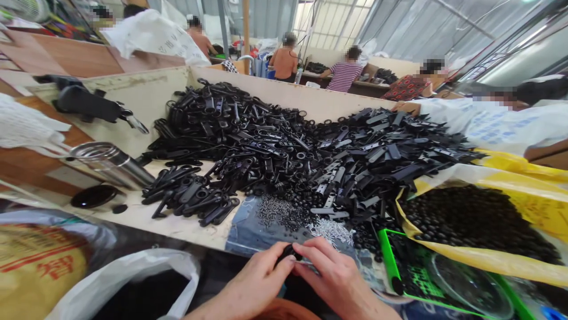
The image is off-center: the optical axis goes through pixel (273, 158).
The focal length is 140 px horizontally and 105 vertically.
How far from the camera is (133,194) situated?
38.0cm

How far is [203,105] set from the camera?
0.435 meters

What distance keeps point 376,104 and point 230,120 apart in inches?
19.62

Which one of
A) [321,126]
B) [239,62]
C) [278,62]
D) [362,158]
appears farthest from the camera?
[278,62]

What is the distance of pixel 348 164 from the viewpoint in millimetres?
451

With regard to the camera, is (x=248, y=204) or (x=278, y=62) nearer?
(x=248, y=204)

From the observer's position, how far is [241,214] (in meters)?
0.377

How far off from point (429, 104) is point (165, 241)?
1.298 m

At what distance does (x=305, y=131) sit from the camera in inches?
22.50

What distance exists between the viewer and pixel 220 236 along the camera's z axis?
335 millimetres

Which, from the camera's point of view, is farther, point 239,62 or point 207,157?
point 239,62

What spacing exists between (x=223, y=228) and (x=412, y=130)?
24.92 inches

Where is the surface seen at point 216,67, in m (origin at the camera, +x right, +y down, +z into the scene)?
(-0.263, -0.561, 0.649)

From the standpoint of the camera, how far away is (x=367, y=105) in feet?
1.588

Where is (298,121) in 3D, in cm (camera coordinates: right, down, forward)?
(10.1, -19.8, 55.3)

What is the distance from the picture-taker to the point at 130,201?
0.367m

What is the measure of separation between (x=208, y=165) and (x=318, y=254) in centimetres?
44.2

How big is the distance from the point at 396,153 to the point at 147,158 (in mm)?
774

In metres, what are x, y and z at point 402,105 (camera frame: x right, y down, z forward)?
(0.433, -0.239, 0.468)

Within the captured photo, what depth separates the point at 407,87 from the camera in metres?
1.728

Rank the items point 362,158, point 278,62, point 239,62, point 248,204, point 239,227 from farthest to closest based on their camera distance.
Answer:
point 278,62
point 239,62
point 362,158
point 248,204
point 239,227

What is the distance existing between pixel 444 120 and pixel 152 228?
3.018 ft

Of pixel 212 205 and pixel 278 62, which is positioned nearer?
pixel 212 205
